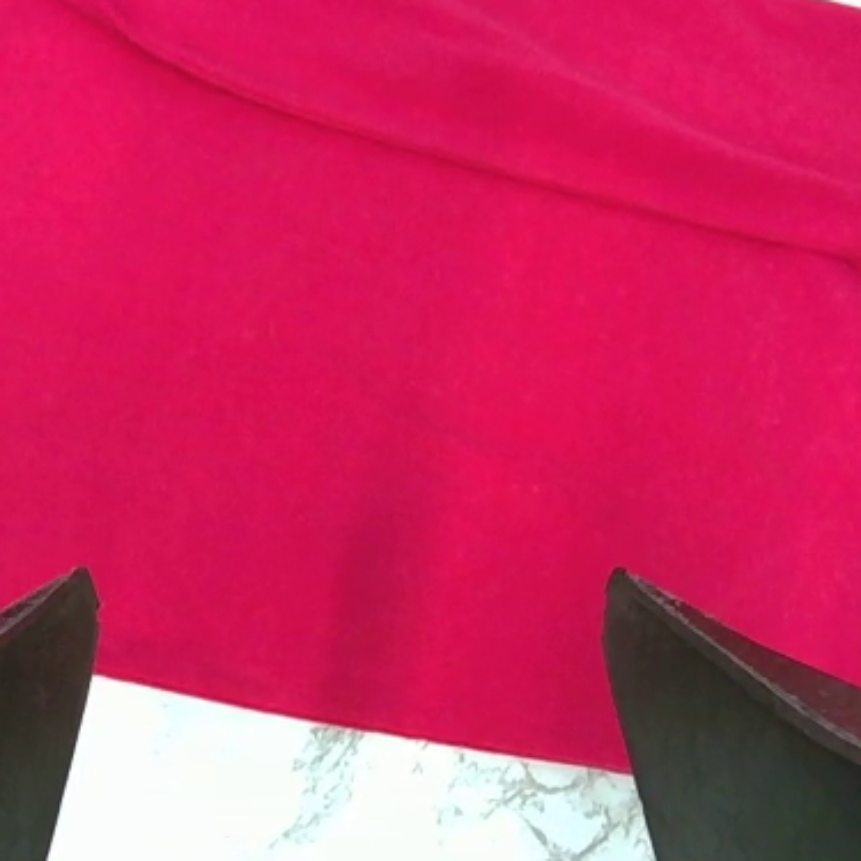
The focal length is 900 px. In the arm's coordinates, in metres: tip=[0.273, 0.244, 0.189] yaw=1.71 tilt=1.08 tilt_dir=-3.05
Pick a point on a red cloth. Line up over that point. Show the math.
Red cloth: pixel (354, 285)
Spot straight below the gripper: (309, 633)
Offset right in the picture ≈ 0.017 m
Offset up in the picture ≈ 0.130 m
Picture right, in the arm's axes = (cos(yaw), sin(yaw)) = (cos(1.71), sin(1.71)) = (-0.139, 0.990)
Picture up, in the arm's axes = (-sin(yaw), cos(yaw)) = (-0.990, -0.139)
Move = offset right × picture right + offset up × picture up = 0.017 × (-0.139, 0.990) + 0.130 × (-0.990, -0.139) = (-0.131, -0.001) m
Target = tip + move = (0.273, 0.244) + (-0.131, -0.001) = (0.142, 0.243) m
Distance to move = √((-0.131)² + (-0.001)²) = 0.131 m
Lined up already (within 0.02 m)? 0.131 ≥ 0.02, so no
